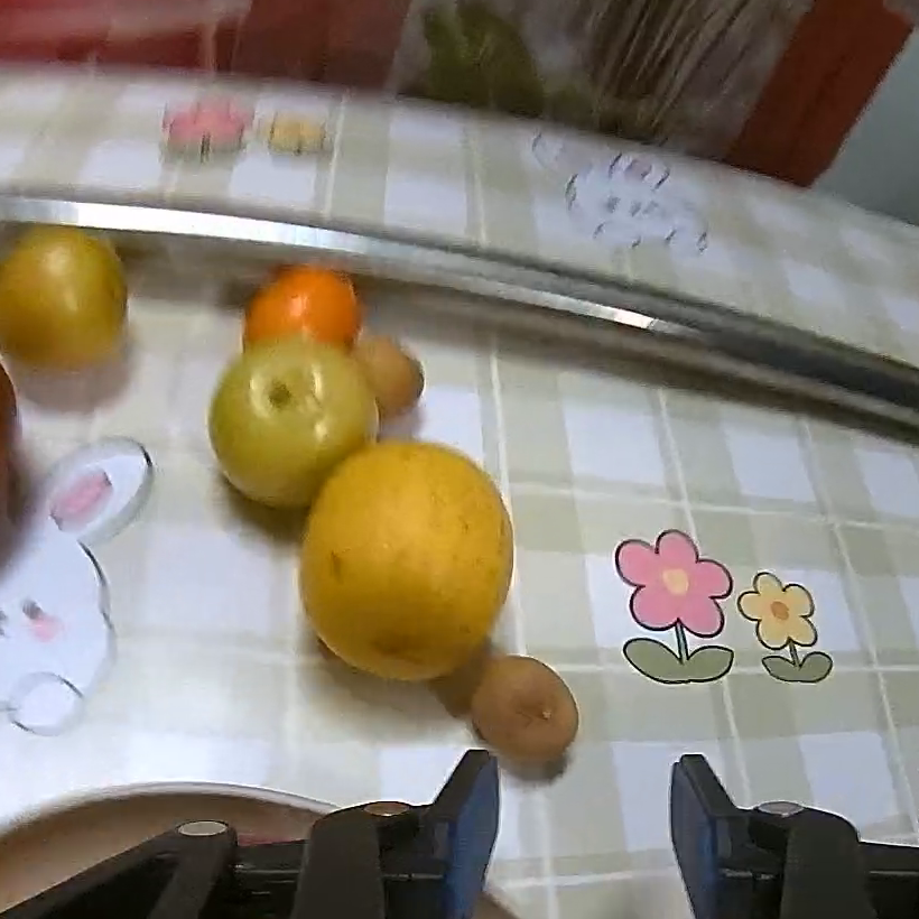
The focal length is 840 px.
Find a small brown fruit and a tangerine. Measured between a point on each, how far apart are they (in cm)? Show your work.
Small brown fruit: pixel (527, 707), depth ≈ 20.7 cm
Tangerine: pixel (303, 304), depth ≈ 23.3 cm
Gap in the image plane ≈ 13.3 cm
Depth gap = 23.3 - 20.7 = 2.6 cm
Distance = √(gap in the image plane² + depth gap²) = √(13.3² + 2.6²) = 13.6 cm
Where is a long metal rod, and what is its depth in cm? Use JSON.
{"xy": [485, 265], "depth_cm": 27.4}
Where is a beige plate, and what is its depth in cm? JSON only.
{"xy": [37, 847], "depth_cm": 14.6}
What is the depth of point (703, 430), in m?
0.311
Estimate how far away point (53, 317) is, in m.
0.197
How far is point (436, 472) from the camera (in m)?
0.196
